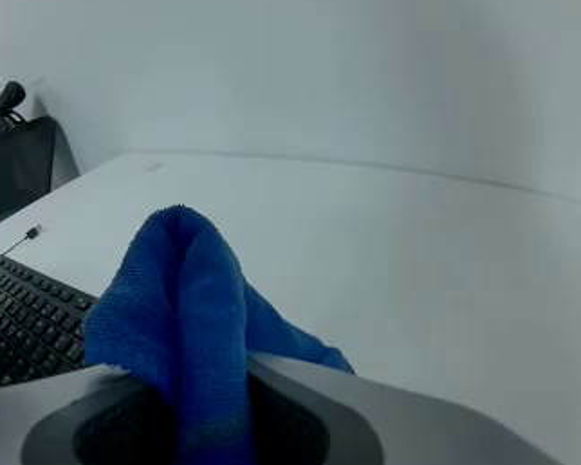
### which of the spot at pixel (249, 231) and the spot at pixel (441, 316) does the camera see from farther away
Use a full sentence.
When the spot at pixel (249, 231) and the spot at pixel (441, 316) are compared by camera distance, the farther is the spot at pixel (249, 231).

### Can you tell how far the blue cloth at (177, 301) is from the camera, in inches? Use a full sentence.
In camera coordinates, the blue cloth at (177, 301) has a depth of 3.6 inches.

### Locate a black keyboard with one point.
(20, 321)

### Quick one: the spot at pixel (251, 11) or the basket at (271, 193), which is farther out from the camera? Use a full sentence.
I can't see the basket here.

